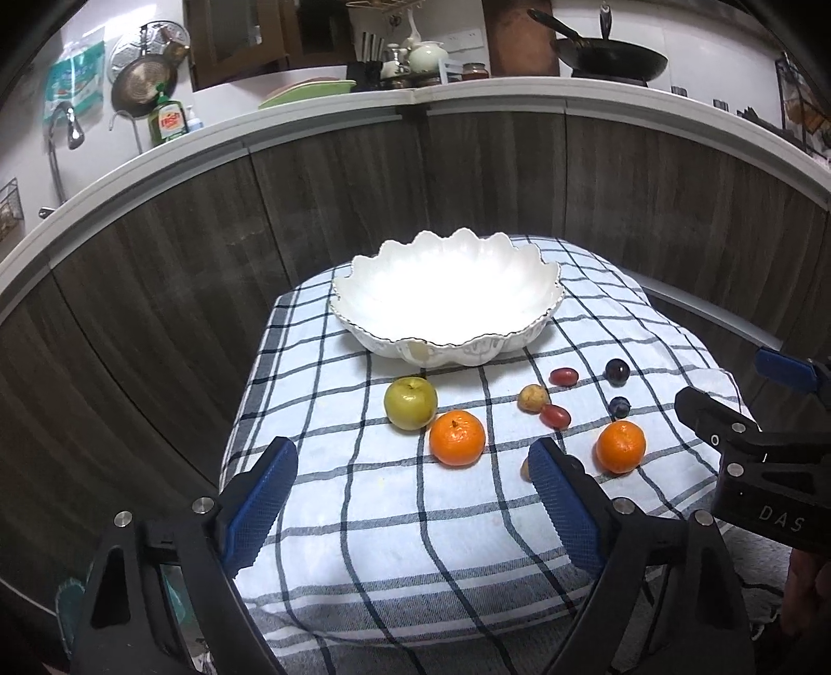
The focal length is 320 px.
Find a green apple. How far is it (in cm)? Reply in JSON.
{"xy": [411, 399], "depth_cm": 26.8}
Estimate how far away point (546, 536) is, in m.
0.191
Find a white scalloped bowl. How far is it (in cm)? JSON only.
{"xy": [463, 298], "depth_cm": 44.0}
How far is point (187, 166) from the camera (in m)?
0.350
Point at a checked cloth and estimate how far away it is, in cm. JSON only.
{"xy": [390, 556], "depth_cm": 20.0}
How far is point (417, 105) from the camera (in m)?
0.617
